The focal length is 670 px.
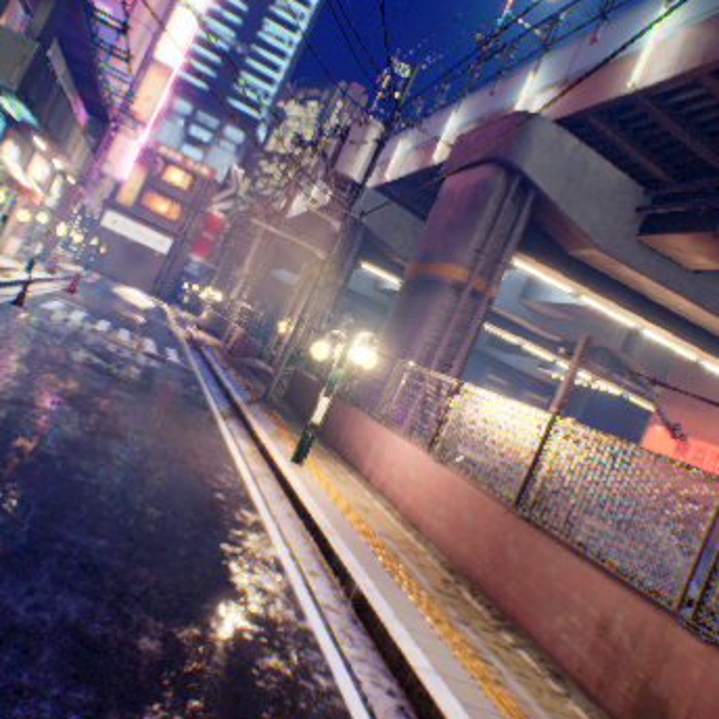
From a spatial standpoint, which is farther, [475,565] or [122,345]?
[122,345]

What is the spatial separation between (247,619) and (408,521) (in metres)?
5.26

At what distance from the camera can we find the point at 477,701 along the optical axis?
5.09 meters

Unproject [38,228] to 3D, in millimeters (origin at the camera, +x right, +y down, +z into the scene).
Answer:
(-14733, -6042, 29730)

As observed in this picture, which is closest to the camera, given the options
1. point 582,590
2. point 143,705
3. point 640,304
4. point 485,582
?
point 143,705

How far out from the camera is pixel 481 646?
20.7 feet

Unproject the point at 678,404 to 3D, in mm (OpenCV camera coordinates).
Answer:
(14607, 1949, 31614)

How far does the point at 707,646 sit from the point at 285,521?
14.8ft

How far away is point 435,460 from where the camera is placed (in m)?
10.3

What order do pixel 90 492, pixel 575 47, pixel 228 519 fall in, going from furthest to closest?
pixel 575 47
pixel 228 519
pixel 90 492

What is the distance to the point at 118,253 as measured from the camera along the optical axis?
58352 mm

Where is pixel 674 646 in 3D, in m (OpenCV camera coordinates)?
(2.49, 2.27, 5.61)

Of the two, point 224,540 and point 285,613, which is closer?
point 285,613

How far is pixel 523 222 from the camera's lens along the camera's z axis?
17.0m

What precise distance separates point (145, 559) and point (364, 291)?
48.3 m

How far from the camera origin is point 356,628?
5.92 metres

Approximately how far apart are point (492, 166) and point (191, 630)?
1466 cm

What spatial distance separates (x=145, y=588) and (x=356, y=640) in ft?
6.00

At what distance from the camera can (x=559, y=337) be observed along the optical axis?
1315 inches

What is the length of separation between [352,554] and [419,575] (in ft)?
2.97

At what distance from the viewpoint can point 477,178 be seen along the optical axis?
1718 cm

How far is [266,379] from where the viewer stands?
74.9ft
